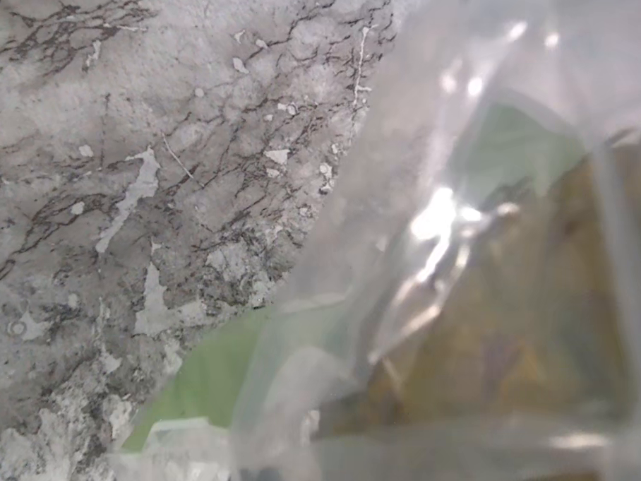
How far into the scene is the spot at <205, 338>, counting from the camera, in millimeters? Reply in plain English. Relative to the camera, the spot at <205, 338> sits at a depth of 187 mm.
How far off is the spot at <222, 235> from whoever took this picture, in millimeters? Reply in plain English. The spot at <222, 235> appears at a camera distance of 200 mm.
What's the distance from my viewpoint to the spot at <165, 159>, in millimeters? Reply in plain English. In camera coordinates, the spot at <165, 159> has a depth of 194 mm.
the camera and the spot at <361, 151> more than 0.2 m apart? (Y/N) Y
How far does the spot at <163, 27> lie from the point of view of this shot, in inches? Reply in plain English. From the lens, the spot at <163, 27> is about 8.1 in away.
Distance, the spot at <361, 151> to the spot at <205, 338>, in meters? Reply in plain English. Straight-line distance, the spot at <361, 151> to the spot at <205, 338>: 0.119 m.
